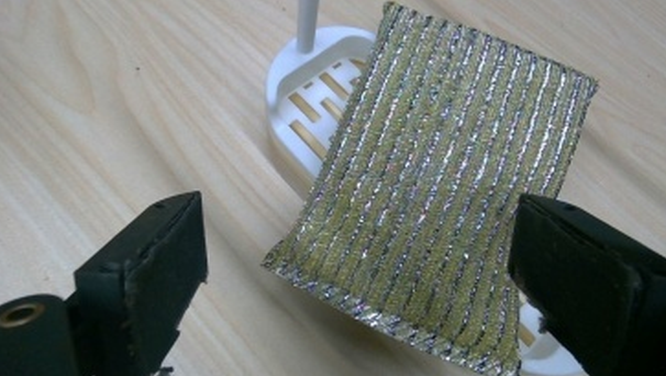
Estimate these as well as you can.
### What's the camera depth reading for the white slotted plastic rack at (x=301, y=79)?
6.9in

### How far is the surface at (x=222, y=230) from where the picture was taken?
6.6in

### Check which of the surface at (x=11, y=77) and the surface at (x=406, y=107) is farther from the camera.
the surface at (x=11, y=77)

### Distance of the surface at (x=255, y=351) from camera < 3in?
no

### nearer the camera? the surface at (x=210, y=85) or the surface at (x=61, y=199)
the surface at (x=61, y=199)

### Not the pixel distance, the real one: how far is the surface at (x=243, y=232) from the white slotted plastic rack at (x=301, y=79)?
2.8in

